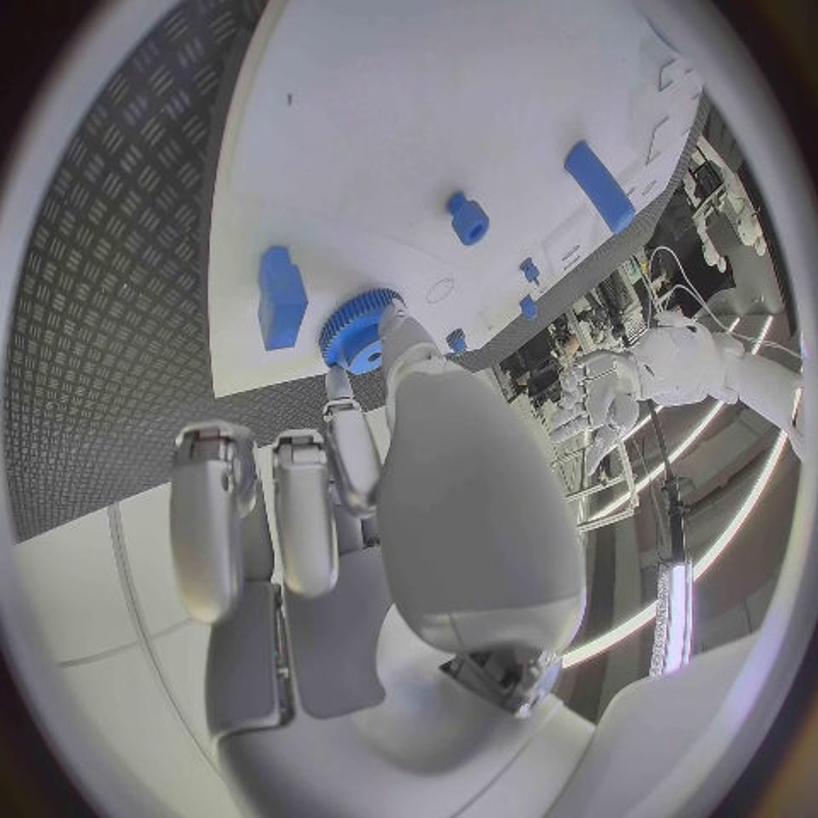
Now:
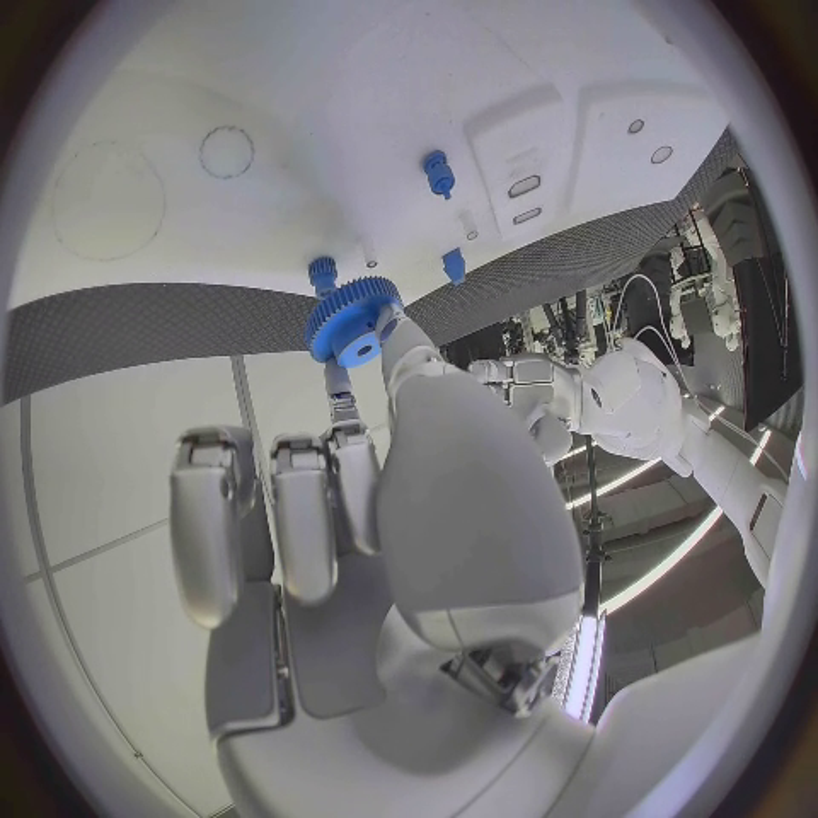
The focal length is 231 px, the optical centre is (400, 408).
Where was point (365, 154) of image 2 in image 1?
[497, 270]
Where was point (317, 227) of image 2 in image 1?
[461, 311]
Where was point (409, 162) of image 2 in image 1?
[514, 265]
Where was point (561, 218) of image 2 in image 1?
[591, 247]
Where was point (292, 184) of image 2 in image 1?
[460, 294]
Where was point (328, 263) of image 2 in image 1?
[461, 329]
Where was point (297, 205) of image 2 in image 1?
[458, 303]
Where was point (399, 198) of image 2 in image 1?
[505, 283]
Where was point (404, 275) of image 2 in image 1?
[496, 320]
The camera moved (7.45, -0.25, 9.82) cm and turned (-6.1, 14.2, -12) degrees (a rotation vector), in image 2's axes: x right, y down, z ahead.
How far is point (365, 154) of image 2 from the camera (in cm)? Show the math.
Same point in image 1: (497, 270)
Lens distortion: too large to triangulate
Depth by eye ≈ 8.3 cm
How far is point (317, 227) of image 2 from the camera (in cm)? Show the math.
Same point in image 1: (461, 311)
Lens distortion: too large to triangulate
Depth by eye ≈ 12.0 cm
